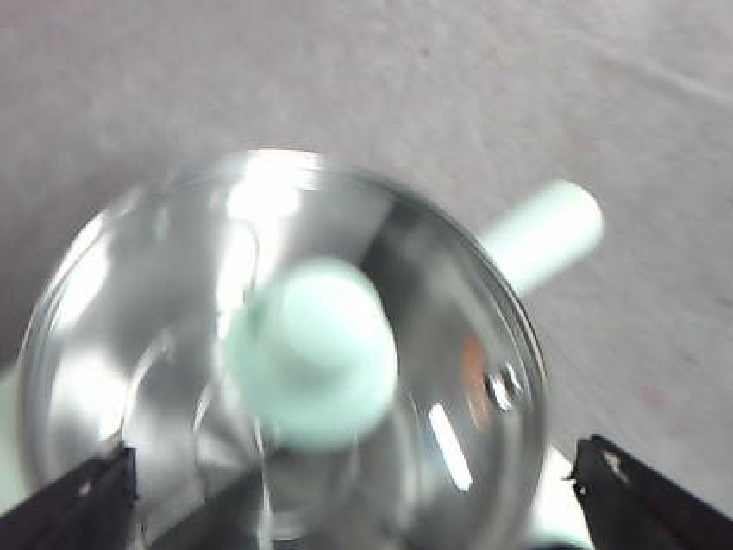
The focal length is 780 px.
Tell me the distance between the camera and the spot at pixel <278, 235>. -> 282 mm
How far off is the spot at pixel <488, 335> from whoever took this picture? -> 254 mm
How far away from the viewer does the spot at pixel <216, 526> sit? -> 236 mm
